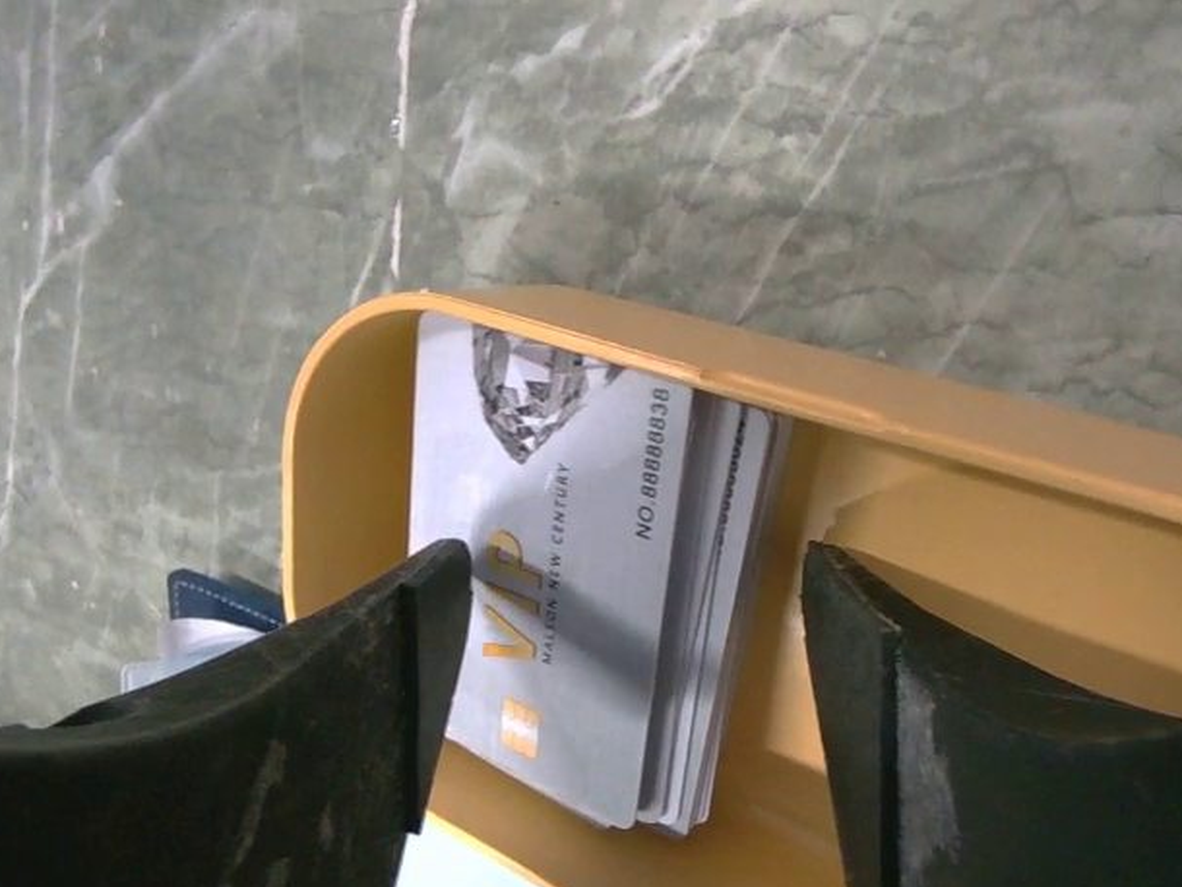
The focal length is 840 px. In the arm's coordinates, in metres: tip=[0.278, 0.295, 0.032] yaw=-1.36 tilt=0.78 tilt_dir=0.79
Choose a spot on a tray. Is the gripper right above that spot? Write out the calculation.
Tray: at (1169, 568)
Where the gripper would land: (635, 564)
Offset right in the picture ≈ 0.082 m
Offset up in the picture ≈ 0.007 m
Picture right, in the arm's axes = (cos(yaw), sin(yaw)) = (cos(-1.36), sin(-1.36)) = (0.209, -0.978)
Picture up, in the arm's axes = (-sin(yaw), cos(yaw)) = (0.978, 0.209)
Move = offset right × picture right + offset up × picture up = 0.082 × (0.209, -0.978) + 0.007 × (0.978, 0.209) = (0.024, -0.079) m
Goal = tip + move = (0.278, 0.295) + (0.024, -0.079) = (0.302, 0.216) m
Length of the move = √(0.024² + (-0.079)²) = 0.083 m
Lined up (within 0.02 m)? 0.083 ≥ 0.02, so no
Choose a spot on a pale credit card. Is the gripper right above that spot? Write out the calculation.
Pale credit card: at (547, 428)
Where the gripper would land: (635, 564)
Offset right in the picture ≈ -0.009 m
Offset up in the picture ≈ 0.026 m
Picture right, in the arm's axes = (cos(yaw), sin(yaw)) = (cos(-1.36), sin(-1.36)) = (0.209, -0.978)
Picture up, in the arm's axes = (-sin(yaw), cos(yaw)) = (0.978, 0.209)
Move = offset right × picture right + offset up × picture up = -0.009 × (0.209, -0.978) + 0.026 × (0.978, 0.209) = (0.024, 0.014) m
Goal = tip + move = (0.278, 0.295) + (0.024, 0.014) = (0.302, 0.309) m
Length of the move = √(0.024² + 0.014²) = 0.028 m
Lined up (within 0.02 m)? 0.028 ≥ 0.02, so no
